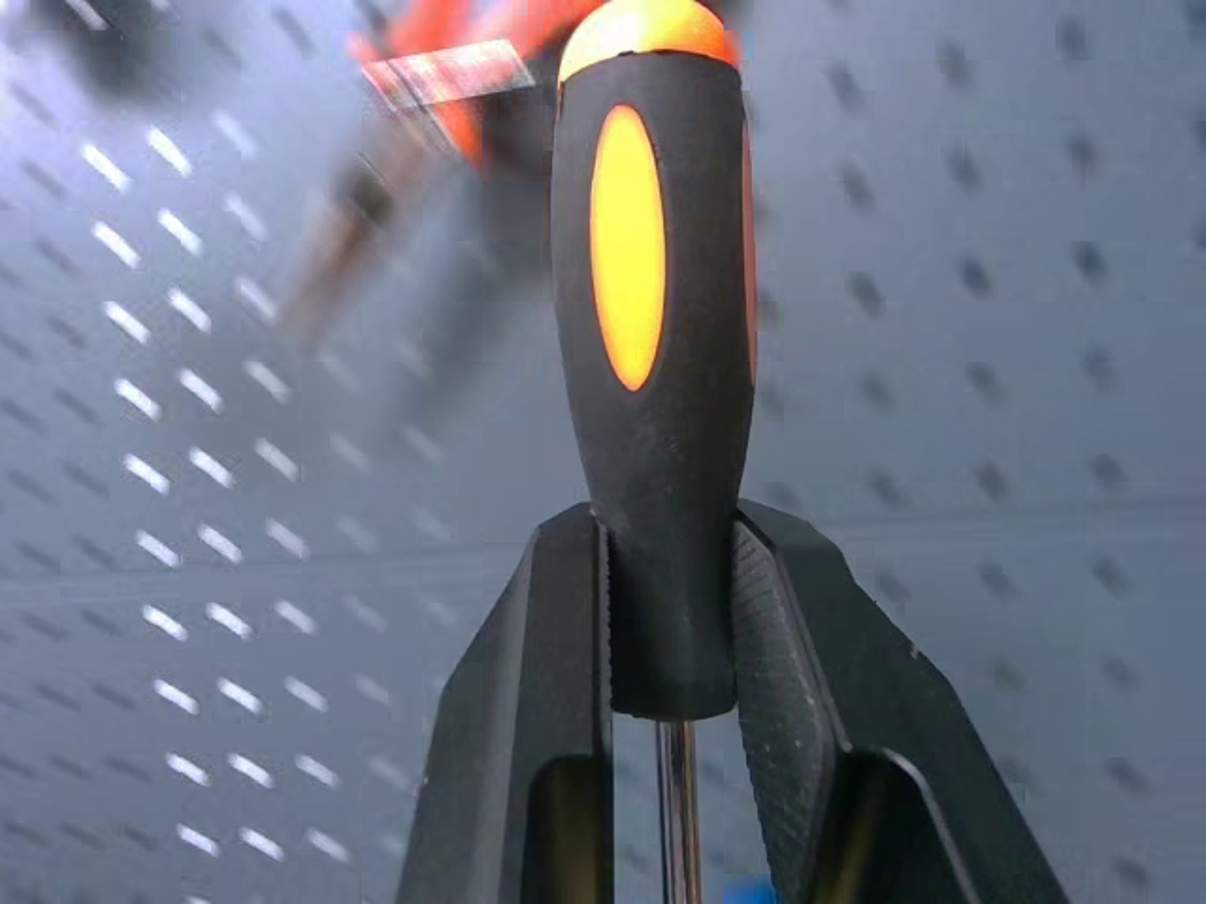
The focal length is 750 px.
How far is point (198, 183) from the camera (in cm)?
20.2
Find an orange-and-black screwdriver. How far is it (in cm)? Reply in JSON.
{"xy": [651, 145], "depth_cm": 8.0}
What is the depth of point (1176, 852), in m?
0.173
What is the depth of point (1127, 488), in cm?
16.7
